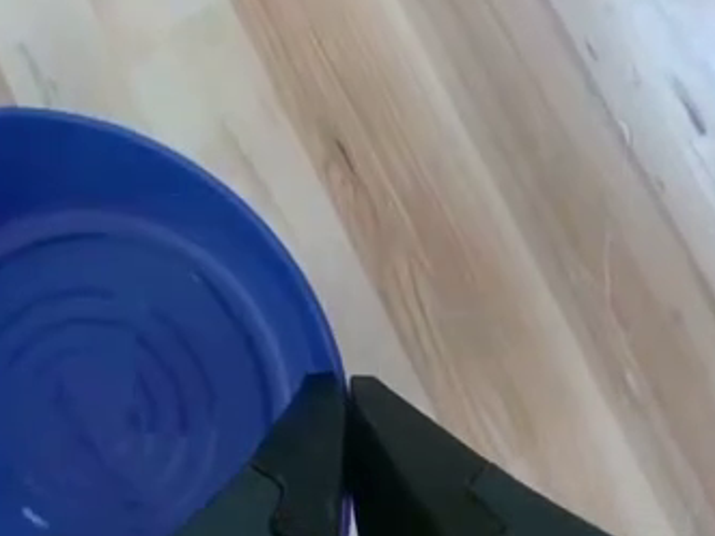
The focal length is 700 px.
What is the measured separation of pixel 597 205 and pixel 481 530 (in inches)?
5.45

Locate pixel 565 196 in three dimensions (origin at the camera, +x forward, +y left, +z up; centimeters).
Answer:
(18.7, -5.2, 1.8)

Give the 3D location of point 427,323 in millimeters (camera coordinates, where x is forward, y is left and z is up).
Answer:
(198, -19, -16)

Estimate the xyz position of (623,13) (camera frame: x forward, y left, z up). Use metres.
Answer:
(0.182, -0.065, 0.063)

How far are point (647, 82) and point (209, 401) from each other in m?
0.13

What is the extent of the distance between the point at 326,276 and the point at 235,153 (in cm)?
4.6

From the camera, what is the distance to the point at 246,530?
6.0 cm

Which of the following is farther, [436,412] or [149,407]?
[436,412]

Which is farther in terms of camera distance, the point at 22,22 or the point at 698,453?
the point at 22,22

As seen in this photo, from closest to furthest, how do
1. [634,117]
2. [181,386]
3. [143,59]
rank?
[181,386], [634,117], [143,59]

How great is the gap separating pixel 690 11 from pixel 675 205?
46 mm

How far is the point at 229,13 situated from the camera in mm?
208

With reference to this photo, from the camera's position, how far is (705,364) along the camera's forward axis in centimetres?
18.1

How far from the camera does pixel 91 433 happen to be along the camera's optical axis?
0.465ft

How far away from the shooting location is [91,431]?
0.14m

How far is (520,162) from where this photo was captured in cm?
18.9

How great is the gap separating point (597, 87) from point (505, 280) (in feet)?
0.18

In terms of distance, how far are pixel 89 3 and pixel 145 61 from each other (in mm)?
29

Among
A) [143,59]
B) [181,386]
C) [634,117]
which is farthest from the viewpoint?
[143,59]

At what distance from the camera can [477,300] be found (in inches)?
7.65

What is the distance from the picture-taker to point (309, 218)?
0.20 meters

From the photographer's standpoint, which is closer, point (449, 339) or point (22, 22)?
point (449, 339)

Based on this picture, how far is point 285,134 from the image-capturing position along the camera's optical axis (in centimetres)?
20.5
